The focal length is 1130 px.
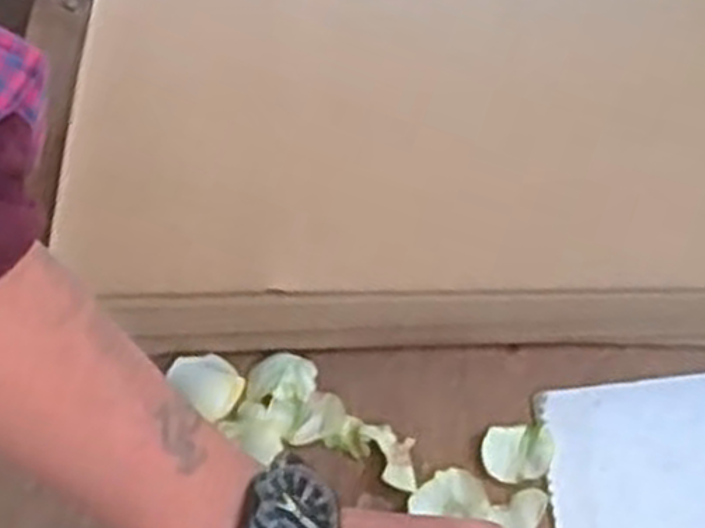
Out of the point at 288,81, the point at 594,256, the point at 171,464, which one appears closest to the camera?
the point at 171,464

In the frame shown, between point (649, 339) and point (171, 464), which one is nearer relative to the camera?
point (171, 464)

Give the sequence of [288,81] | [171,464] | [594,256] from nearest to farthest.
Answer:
[171,464]
[594,256]
[288,81]

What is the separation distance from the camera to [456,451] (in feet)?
1.880

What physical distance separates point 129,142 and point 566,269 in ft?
0.806

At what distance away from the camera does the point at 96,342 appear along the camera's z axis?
40.6 centimetres

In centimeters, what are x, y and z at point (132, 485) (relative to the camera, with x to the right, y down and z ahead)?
(-7.6, 7.8, 40.8)

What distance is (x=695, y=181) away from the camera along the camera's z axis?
0.575 m

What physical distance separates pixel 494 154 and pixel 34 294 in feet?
0.924

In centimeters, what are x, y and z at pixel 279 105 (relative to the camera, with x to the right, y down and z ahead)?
(-4.0, -8.9, 63.5)

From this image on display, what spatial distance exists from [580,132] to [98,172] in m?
0.257

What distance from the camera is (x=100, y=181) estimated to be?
60.2 centimetres

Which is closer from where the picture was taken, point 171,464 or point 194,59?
point 171,464

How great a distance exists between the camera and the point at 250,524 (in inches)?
16.72

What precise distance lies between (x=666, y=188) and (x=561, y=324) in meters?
0.090

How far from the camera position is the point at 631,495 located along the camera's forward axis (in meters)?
0.548

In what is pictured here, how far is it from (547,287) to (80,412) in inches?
9.81

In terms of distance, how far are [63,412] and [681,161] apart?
346 mm

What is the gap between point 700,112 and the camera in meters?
0.595

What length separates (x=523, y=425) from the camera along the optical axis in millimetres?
573

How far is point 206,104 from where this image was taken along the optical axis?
0.638 meters

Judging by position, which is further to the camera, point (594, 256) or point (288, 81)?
point (288, 81)

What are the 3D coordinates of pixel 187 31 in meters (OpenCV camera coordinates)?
(-0.095, -0.136, 0.664)
